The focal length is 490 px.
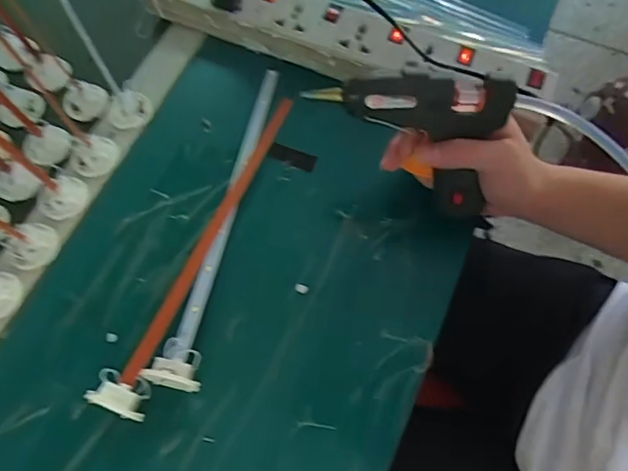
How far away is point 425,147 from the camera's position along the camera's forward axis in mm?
338

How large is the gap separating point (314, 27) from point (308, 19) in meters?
0.01

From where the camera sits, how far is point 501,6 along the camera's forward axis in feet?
1.60

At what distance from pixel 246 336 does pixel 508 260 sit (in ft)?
1.05

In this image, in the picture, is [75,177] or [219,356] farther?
[75,177]

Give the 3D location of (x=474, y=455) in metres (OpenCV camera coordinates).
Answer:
(0.171, 0.233, 0.519)

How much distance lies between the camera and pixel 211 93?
45.5cm

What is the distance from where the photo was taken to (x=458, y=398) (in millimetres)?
543

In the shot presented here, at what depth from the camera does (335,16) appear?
0.44 meters

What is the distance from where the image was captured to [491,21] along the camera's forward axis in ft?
1.57

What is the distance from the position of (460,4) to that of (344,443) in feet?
1.38

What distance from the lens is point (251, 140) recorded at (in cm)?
45.0

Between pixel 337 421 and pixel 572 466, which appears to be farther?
pixel 572 466

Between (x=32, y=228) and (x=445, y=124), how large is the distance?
32.8 centimetres

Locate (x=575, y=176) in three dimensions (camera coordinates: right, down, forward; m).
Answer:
(0.198, -0.045, 0.371)

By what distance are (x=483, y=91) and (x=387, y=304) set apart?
6.64 inches

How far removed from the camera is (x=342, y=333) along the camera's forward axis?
1.229 ft

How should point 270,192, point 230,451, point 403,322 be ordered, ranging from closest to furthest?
point 230,451
point 403,322
point 270,192

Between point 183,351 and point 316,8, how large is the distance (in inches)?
12.64

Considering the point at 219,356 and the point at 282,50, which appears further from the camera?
the point at 282,50

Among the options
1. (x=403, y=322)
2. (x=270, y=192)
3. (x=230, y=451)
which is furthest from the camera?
(x=270, y=192)

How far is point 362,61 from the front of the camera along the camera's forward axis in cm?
42.6

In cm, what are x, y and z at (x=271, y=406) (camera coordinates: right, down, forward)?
(-3.0, 12.3, 35.1)
